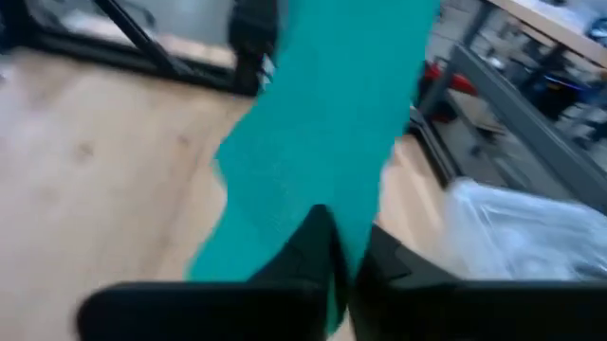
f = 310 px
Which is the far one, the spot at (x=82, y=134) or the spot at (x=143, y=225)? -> the spot at (x=82, y=134)
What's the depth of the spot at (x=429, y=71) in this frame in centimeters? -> 242.8 centimeters
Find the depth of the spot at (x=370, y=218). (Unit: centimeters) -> 8.4 centimeters
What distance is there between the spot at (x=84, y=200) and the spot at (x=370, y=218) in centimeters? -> 36.3 centimeters
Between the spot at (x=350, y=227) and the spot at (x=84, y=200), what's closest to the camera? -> the spot at (x=350, y=227)
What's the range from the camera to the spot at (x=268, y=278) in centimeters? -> 5.8 centimeters
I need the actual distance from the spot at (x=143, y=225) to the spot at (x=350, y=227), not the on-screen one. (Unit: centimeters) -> 31.6 centimeters
